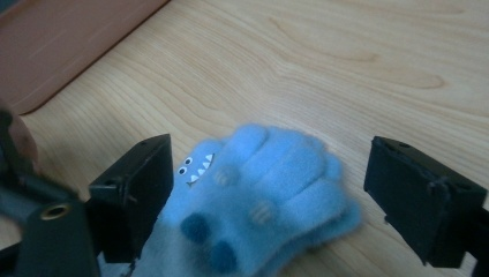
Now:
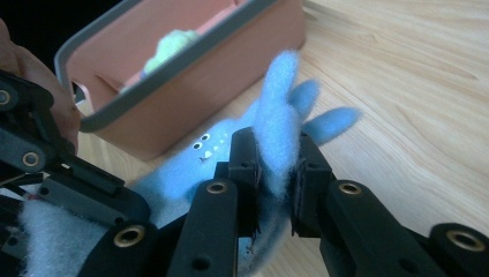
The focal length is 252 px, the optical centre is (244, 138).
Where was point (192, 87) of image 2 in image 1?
[57, 17]
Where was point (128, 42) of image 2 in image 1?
out of view
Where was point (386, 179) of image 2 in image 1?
[258, 78]
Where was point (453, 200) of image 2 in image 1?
[311, 82]
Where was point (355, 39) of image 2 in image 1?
out of view
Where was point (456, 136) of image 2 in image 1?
[316, 32]
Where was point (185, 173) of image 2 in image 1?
moved
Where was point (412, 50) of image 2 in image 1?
out of view
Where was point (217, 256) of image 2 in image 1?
on the gripper
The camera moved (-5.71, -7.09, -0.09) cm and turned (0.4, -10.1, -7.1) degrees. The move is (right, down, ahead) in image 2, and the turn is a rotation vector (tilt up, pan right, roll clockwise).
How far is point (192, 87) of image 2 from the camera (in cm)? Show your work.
Match in image 1: (57, 17)
Lens distortion: small
Corrected for the turn = (57, 17) rotated by (-0.4, 10.1, 7.1) degrees = (133, 14)
Disparity in y = 14 - 87 = -73 px
Pixels from centre = 14 - 138 = -124 px
Depth = (focal length · move down - pixels from centre · move ahead) / disparity = (252 · (-7.09) - (-124) · (-0.09)) / (-73) = (-1786.68 - 11.16) / (-73) = -1797.84 / (-73) = 24.6 cm
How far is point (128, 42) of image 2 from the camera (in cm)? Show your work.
Match in image 1: out of view, so can't triangulate
Depth ≈ 35.2 cm
